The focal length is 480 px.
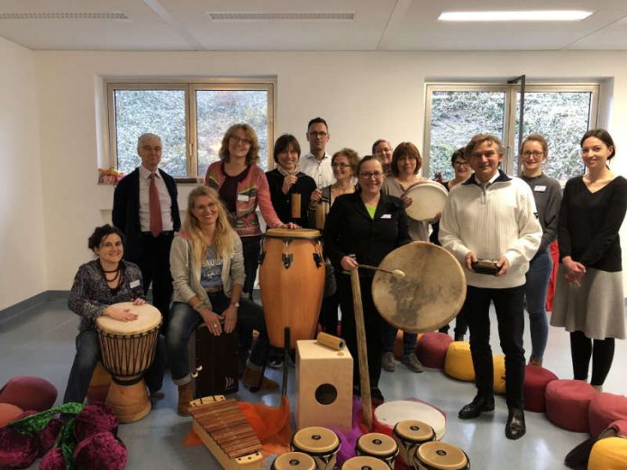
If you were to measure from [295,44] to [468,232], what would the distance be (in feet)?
9.61

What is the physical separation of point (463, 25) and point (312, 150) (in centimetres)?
173

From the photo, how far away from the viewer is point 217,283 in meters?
2.82

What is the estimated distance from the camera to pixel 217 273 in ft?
9.18

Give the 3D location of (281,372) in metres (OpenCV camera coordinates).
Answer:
(-0.21, 0.90, 3.17)

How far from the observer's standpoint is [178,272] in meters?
2.72

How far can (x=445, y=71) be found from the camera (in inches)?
188

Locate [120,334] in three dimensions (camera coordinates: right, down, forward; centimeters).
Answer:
(-96, 50, 240)

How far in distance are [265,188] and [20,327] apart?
269 centimetres

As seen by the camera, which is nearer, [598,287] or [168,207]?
[598,287]

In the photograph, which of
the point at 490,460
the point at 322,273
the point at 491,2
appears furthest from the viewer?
the point at 491,2

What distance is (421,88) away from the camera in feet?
15.7

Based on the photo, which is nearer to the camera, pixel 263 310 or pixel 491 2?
pixel 263 310

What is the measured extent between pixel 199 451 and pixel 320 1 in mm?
2936

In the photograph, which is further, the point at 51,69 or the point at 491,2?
the point at 51,69

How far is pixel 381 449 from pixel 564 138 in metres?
4.50

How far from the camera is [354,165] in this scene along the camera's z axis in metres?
2.89

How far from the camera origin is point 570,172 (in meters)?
5.20

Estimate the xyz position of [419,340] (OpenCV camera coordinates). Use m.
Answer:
(0.74, 0.74, 3.39)

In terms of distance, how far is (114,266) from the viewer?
2.71 meters

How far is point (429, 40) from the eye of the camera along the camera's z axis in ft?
14.2

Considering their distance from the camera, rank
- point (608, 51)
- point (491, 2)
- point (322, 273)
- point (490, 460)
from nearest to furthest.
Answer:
point (490, 460) < point (322, 273) < point (491, 2) < point (608, 51)

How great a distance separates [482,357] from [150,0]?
10.3ft
